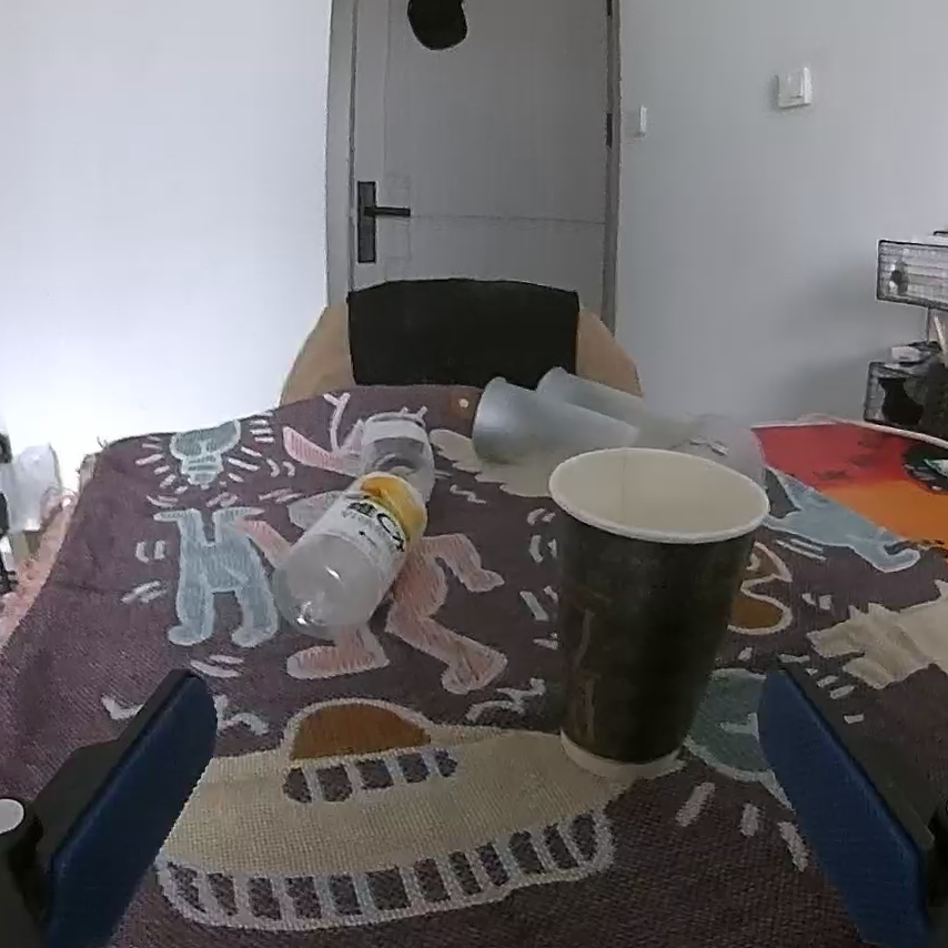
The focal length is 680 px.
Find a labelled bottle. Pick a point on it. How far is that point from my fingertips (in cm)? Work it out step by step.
Where the fingertips would meet: at (481, 660), depth ≈ 13.1 cm
Labelled bottle: at (339, 568), depth ≈ 37.6 cm
Forward = object depth − fingertip depth = 37.6 − 13.1 = 24.5 cm
Right of the fingertips ≈ -8.1 cm
Down from the fingertips ≈ 1.4 cm
Distance = √(forward² + right² + down²) = √(24.5² + (-8.1)² + 1.4²) = 25.8 cm
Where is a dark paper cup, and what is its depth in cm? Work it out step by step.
Position in the image: (647, 669)
Edges: (558, 616), (731, 607)
Size in pixels = √((731 − 558)² + (616 − 607)²) = 173 px
Actual size ≈ 6.8 cm
Distance from the camera = focal length × actual size ÷ size in pixels = 680 × 6.8 ÷ 173 = 26.7 cm
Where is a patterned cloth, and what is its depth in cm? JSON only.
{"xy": [394, 915], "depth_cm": 21.6}
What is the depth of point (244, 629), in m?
0.400
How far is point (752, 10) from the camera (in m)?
1.226
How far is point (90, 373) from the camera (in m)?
1.747
